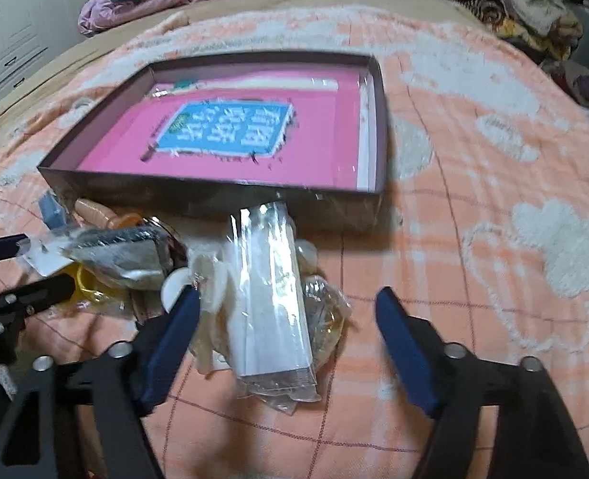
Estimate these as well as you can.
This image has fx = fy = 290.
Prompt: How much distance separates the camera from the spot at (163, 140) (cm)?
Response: 25.0cm.

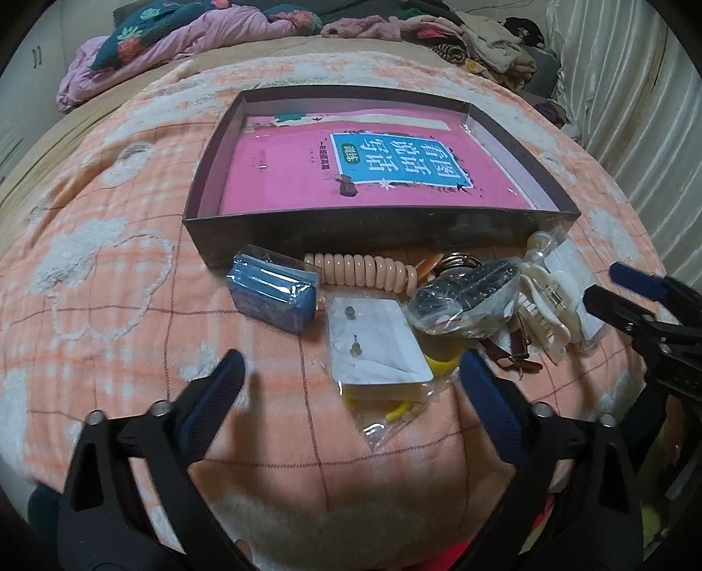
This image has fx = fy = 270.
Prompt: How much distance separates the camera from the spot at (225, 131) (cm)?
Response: 19.5cm.

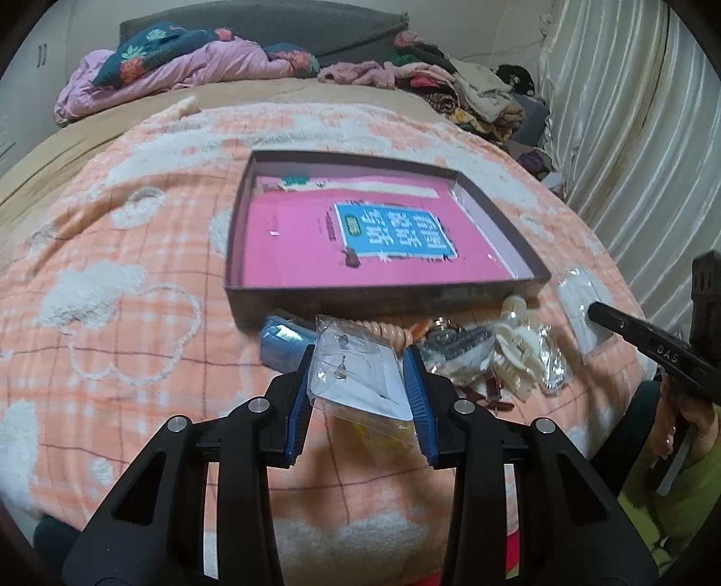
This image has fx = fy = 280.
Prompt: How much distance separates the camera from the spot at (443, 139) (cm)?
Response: 65.5cm.

